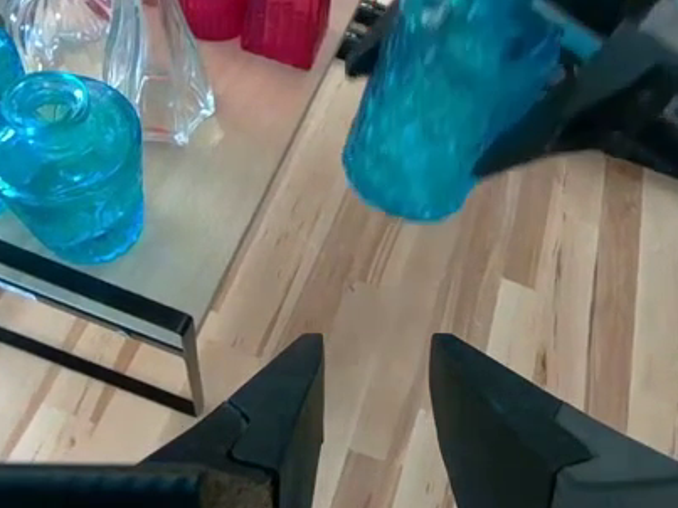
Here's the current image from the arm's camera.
**Question:** After the wrist spins the camera half a turn around its viewing axis, where would the red vase near x=285, y=29 be relative to the blue vase near x=59, y=127: right or left?
**Answer:** left

**Question:** Taking error as where the robot ended minus where it should be, in image x increasing rightward: if it should be at the blue vase near x=59, y=127 but ended at the red vase near x=285, y=29, is the error negative or positive?
**Answer:** positive

**Question:** If someone viewed this photo upside down, would the red vase near x=285, y=29 look higher than the blue vase near x=59, y=127 to them?
**Answer:** no

